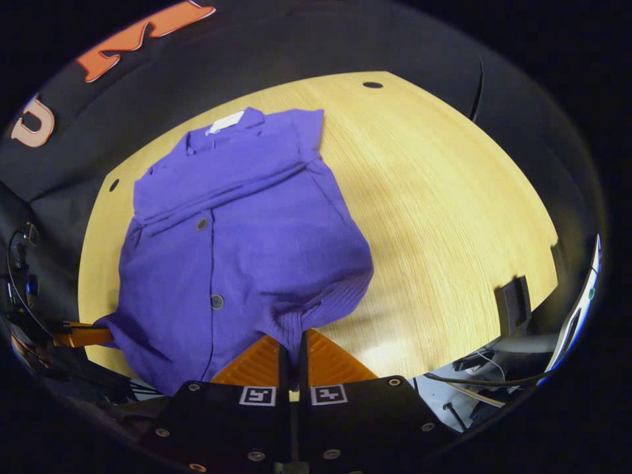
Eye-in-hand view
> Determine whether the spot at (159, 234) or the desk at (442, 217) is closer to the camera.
desk at (442, 217)
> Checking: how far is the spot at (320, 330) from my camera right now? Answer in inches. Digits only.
7.8
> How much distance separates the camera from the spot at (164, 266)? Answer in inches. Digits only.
9.4
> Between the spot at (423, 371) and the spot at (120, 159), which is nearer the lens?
spot at (423, 371)
